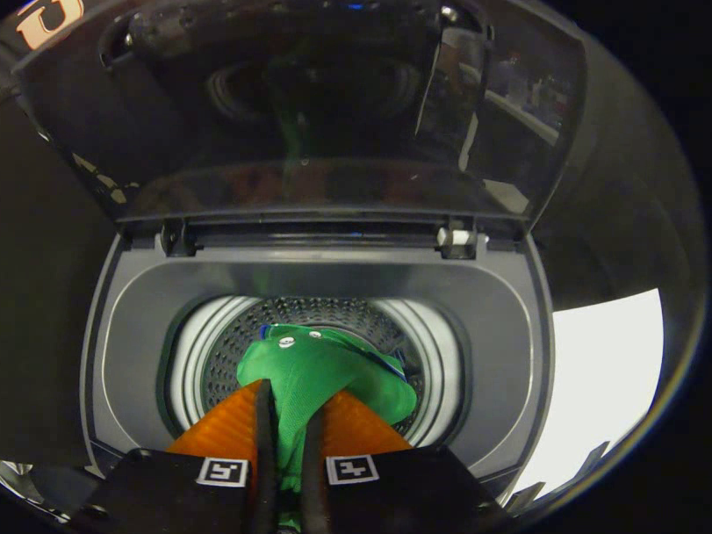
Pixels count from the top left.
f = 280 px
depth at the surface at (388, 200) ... 19.7 cm
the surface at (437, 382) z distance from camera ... 24.0 cm
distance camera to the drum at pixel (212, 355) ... 23.0 cm
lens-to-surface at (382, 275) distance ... 22.2 cm
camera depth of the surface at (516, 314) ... 19.5 cm
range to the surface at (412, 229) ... 21.7 cm
